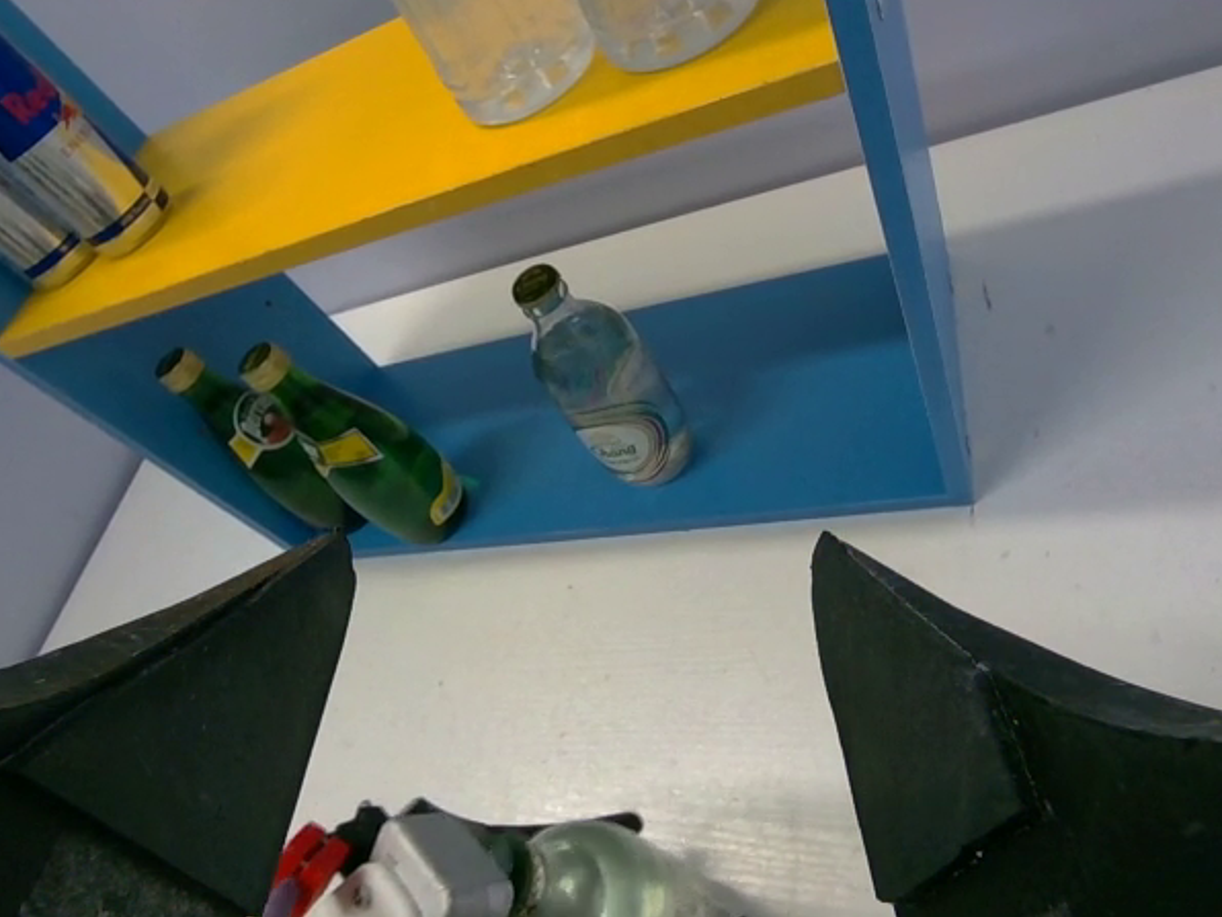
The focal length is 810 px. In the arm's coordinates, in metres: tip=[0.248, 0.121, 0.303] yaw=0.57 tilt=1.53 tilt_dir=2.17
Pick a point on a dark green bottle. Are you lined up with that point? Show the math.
Dark green bottle: pixel (374, 460)
Where the gripper would land if lowered straight down: (895, 855)
Error right in the picture: about -0.260 m
Error up in the picture: about 0.233 m
Picture right, in the arm's axes = (cos(yaw), sin(yaw)) = (cos(0.57), sin(0.57)) = (0.842, 0.540)
Picture up, in the arm's axes = (-sin(yaw), cos(yaw)) = (-0.540, 0.842)
Move = error right * picture right + error up * picture up = -0.260 * (0.842, 0.540) + 0.233 * (-0.540, 0.842) = (-0.345, 0.056) m
Goal = tip + move = (0.248, 0.121) + (-0.345, 0.056) = (-0.097, 0.177) m
Distance to move = sqrt((-0.345)^2 + 0.056^2) = 0.350 m
Lined up (within 0.02 m)? 0.350 >= 0.02, so no
